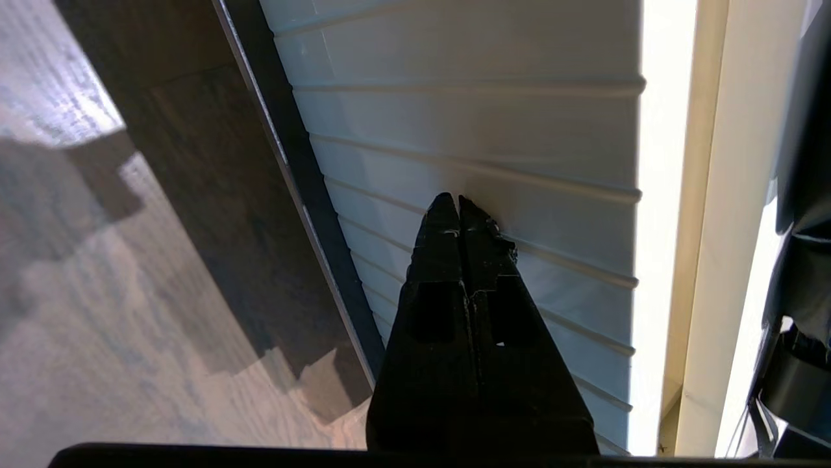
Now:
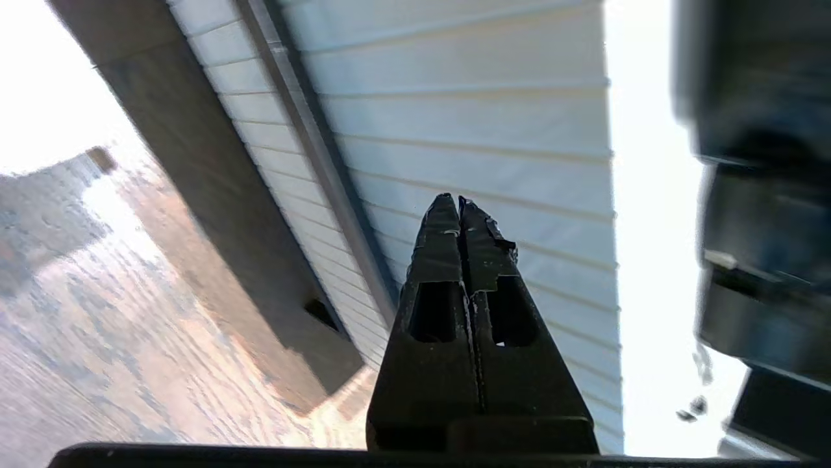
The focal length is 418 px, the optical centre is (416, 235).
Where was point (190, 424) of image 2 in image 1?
[223, 419]
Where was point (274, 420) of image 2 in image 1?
[299, 424]
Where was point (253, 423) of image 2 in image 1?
[280, 424]
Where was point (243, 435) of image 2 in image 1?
[269, 435]
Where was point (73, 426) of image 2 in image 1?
[120, 408]
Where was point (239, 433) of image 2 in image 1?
[265, 433]
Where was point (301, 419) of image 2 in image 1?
[324, 427]
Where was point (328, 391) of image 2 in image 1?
[353, 403]
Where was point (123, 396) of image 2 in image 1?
[168, 385]
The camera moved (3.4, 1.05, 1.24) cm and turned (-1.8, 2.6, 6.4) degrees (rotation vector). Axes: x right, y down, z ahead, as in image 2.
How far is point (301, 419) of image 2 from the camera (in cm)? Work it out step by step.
In image 1: (324, 427)
Lens distortion: small
Without the rotation = (324, 427) rotated by (1.8, -2.6, -6.4) degrees = (327, 423)
Parallax in x = 327 - 301 = 26 px
Pixels from centre = 327 - 416 = -89 px
Depth = (focal length · move right - pixels from centre · move ahead) / parallax = (418 · 3.4 - (-89) · 1.24) / 26 = (1421.2 - (-110.36)) / 26 = 1531.56 / 26 = 58.9 cm
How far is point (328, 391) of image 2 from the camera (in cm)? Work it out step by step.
In image 1: (353, 403)
Lens distortion: small
Without the rotation = (353, 403) rotated by (1.8, -2.6, -6.4) degrees = (353, 396)
Parallax in x = 353 - 328 = 25 px
Pixels from centre = 353 - 416 = -63 px
Depth = (focal length · move right - pixels from centre · move ahead) / parallax = (418 · 3.4 - (-63) · 1.24) / 25 = (1421.2 - (-78.12)) / 25 = 1499.32 / 25 = 60.0 cm
